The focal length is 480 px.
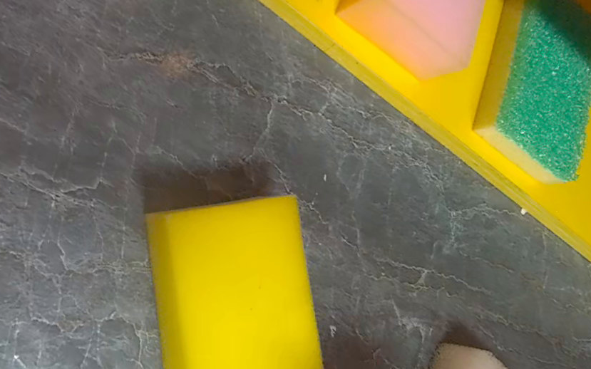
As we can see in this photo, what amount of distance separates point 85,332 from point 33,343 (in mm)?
24

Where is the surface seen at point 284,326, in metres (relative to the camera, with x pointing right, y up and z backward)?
(-0.007, -0.062, -0.236)

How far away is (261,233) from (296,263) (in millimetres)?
24

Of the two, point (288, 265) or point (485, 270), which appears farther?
point (485, 270)

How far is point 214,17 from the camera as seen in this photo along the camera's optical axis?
263mm

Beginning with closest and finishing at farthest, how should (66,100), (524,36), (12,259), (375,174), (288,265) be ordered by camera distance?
(12,259), (66,100), (288,265), (375,174), (524,36)

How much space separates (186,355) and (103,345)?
4.1 centimetres

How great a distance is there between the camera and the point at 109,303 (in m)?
0.213

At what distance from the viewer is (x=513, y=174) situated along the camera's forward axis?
378mm

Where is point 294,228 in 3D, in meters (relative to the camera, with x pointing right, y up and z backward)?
(-0.003, -0.020, -0.245)

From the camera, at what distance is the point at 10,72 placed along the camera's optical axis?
19.2 cm

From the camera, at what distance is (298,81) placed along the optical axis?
0.962 feet

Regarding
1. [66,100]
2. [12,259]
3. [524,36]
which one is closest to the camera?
[12,259]

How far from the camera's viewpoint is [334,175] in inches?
11.93

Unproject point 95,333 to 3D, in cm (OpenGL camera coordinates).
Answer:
(-9.0, -6.5, -20.8)

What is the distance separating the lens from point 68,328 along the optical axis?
0.658ft

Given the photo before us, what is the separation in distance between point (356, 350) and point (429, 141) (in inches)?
5.31

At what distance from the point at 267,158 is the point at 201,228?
0.074 meters

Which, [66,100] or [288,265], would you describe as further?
[288,265]

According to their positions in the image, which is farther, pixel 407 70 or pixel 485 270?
pixel 485 270

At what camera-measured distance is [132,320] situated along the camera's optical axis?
22.0 centimetres

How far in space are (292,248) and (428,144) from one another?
14.7 cm

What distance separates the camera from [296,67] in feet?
0.962
